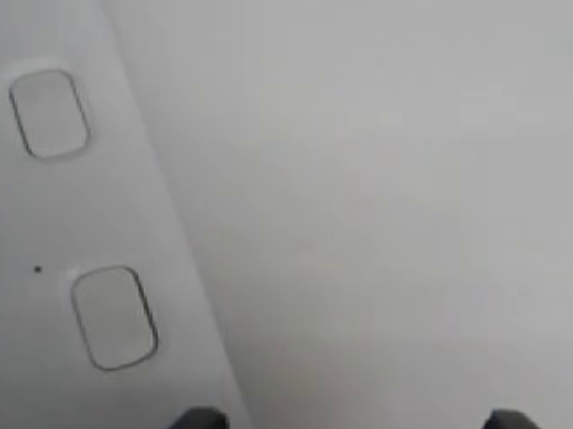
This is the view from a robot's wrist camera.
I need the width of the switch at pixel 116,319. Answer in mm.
11 millimeters wide.
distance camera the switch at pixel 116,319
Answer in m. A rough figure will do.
Estimated at 0.14 meters.
